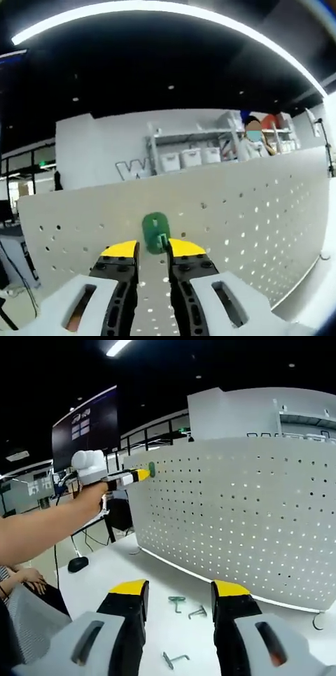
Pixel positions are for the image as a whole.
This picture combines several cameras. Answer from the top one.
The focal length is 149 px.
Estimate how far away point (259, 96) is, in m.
2.46
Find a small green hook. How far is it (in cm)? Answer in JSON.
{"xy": [153, 231], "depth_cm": 13.4}
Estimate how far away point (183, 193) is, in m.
0.14
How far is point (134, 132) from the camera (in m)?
2.71
